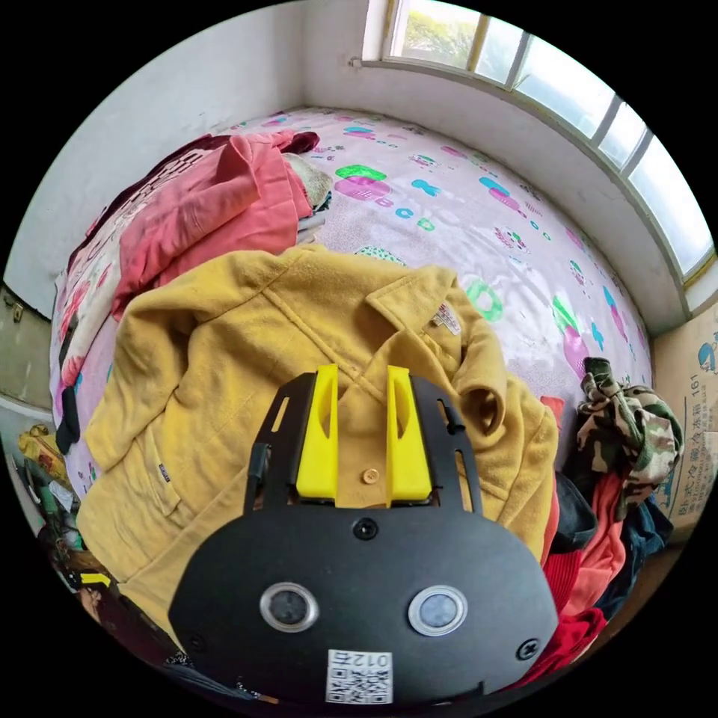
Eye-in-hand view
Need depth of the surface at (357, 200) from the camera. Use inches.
17.9 inches
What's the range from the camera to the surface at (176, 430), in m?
0.242 metres
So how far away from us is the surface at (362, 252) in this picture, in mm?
397 millimetres
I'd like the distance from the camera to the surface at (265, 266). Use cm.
23.3 centimetres
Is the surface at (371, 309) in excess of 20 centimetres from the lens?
yes
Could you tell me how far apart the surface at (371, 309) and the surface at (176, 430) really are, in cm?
35.1 centimetres
